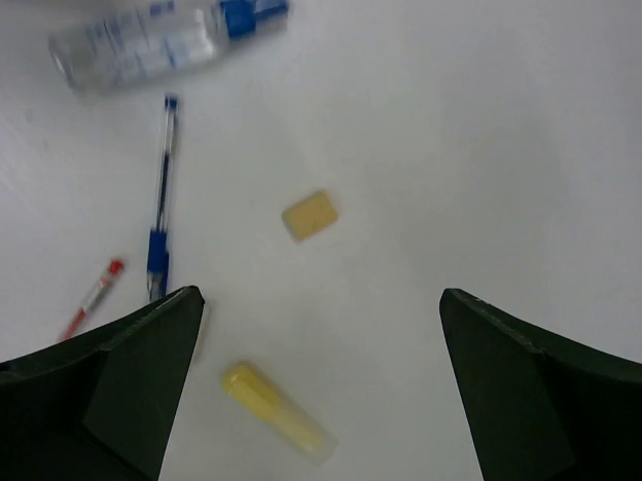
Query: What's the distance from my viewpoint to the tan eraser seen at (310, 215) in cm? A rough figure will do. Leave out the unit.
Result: 28
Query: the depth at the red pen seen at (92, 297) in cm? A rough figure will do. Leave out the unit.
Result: 27
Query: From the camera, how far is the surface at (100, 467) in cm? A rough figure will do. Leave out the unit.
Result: 8
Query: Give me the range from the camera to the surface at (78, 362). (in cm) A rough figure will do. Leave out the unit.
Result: 8
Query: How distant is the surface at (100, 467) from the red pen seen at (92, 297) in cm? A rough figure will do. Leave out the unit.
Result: 21
